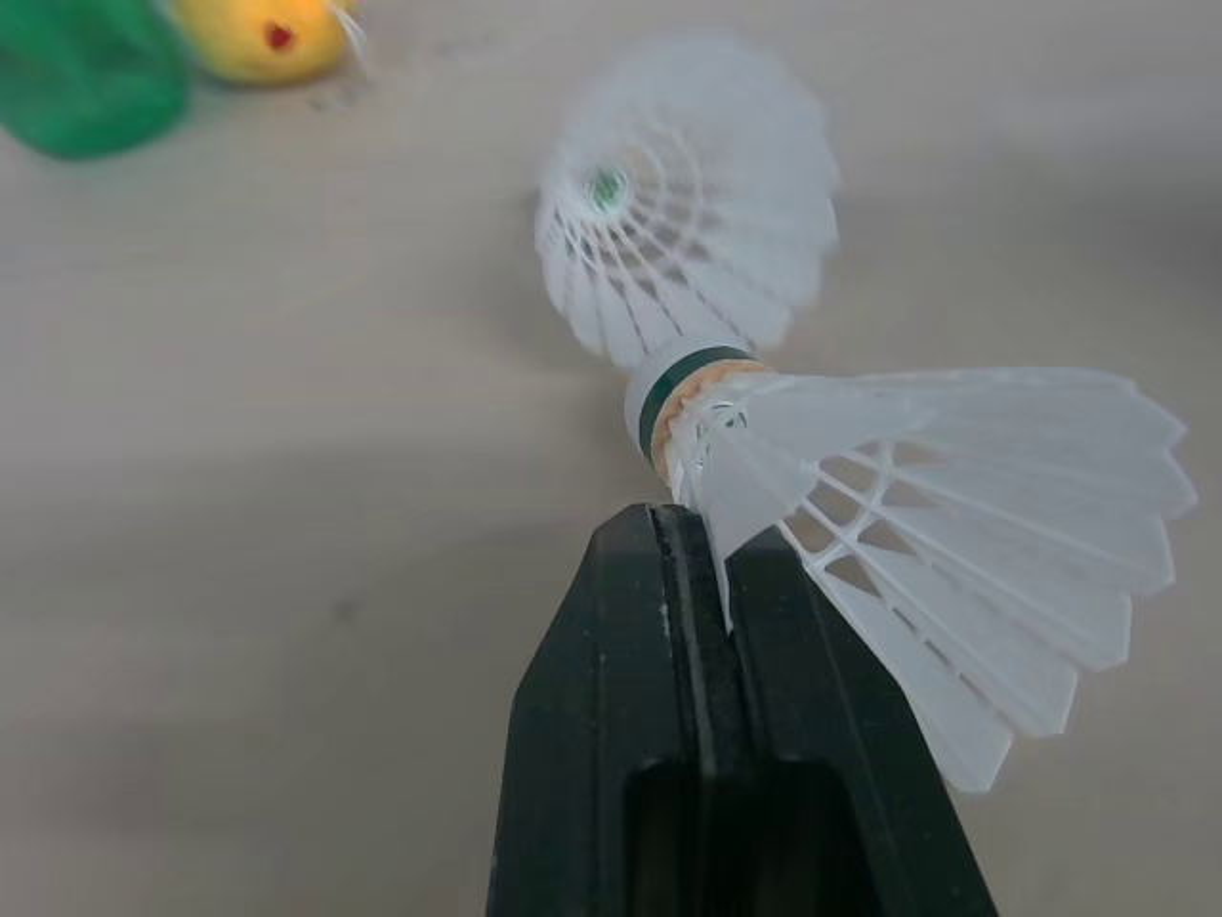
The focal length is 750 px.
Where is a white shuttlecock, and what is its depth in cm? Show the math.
Pixel: (690, 220)
Opposite edges: (537, 218), (837, 173)
Span in pixels = √((837 − 537)² + (218 − 173)²) = 303 px
Physical span ≈ 7.1 cm
Depth = focal length × physical span ÷ span in pixels = 750 × 7.1 ÷ 303 = 17.6 cm
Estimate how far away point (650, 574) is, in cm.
7.2
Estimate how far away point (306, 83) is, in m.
0.288
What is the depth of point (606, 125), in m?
0.174
